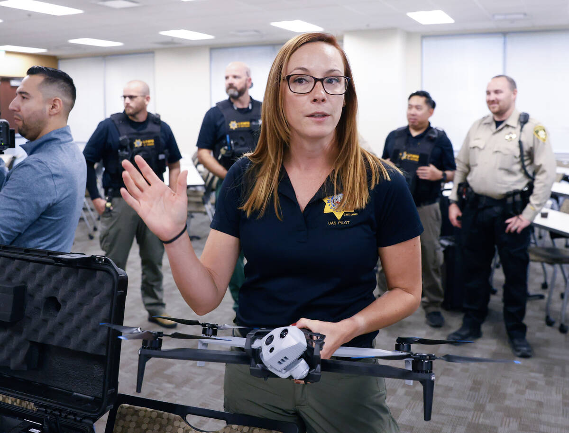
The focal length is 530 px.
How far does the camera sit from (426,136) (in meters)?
3.75

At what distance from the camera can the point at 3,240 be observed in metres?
1.66

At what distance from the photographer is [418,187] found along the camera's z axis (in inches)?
146

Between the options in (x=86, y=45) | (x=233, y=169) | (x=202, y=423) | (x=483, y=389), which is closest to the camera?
(x=233, y=169)

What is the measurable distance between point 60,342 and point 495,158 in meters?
2.75

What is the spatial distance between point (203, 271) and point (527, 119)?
2665mm

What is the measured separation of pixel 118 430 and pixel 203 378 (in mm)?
1842

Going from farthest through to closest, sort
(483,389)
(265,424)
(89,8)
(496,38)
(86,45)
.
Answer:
(86,45), (496,38), (89,8), (483,389), (265,424)

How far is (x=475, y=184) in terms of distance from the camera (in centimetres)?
328

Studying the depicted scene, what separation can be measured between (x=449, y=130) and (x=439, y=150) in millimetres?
6619

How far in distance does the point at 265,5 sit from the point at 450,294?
511 cm

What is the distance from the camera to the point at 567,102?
8.96m

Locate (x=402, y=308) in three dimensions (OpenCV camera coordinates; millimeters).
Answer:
(253, 198, 1135)

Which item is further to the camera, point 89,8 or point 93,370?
point 89,8

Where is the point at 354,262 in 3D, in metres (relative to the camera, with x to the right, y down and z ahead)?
(0.14, 0.09, 1.08)

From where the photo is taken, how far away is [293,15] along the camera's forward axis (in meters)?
8.19

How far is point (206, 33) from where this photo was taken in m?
10.0

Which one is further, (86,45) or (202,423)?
(86,45)

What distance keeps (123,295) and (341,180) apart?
1.68ft

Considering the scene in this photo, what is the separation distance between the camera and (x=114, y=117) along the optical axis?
11.7 feet

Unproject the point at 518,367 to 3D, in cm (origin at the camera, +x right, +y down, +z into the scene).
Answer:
(134, 86, 303)

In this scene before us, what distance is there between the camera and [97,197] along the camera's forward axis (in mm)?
3537
